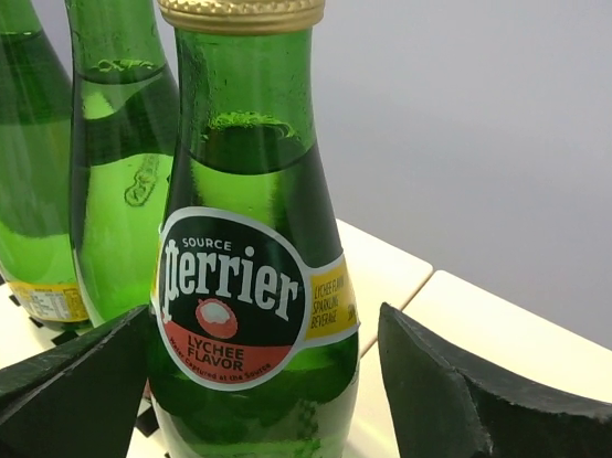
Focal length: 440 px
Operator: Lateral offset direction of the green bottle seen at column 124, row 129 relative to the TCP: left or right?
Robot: Going by the photo, left.
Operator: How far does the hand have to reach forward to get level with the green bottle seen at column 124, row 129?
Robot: Approx. 4.0 cm.
